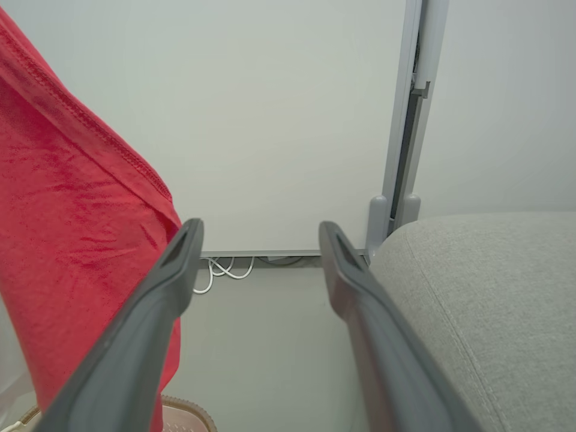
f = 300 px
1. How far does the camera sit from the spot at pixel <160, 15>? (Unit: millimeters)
approximately 552 mm
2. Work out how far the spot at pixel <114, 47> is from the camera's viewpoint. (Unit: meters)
approximately 0.578 m
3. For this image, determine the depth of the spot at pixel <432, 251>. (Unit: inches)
approximately 15.1 in
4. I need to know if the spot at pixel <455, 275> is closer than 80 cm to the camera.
yes
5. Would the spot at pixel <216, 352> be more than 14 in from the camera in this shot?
yes
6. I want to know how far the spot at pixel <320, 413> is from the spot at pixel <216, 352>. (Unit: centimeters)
approximately 25.0 cm
